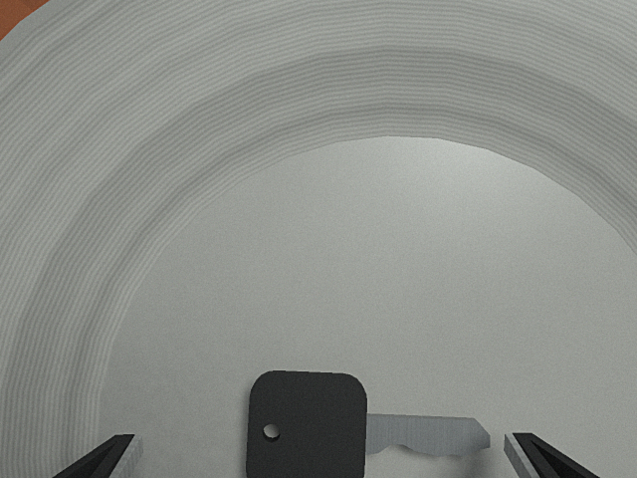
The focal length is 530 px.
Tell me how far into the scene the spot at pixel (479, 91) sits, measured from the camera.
12.6 centimeters
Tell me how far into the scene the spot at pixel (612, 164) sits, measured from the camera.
12.6 centimeters
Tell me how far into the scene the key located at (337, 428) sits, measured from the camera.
12.0 centimeters
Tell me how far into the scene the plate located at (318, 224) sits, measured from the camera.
12.7 centimeters
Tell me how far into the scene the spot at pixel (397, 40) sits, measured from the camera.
12.4 centimeters
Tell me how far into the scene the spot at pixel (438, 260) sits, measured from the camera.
12.7 centimeters
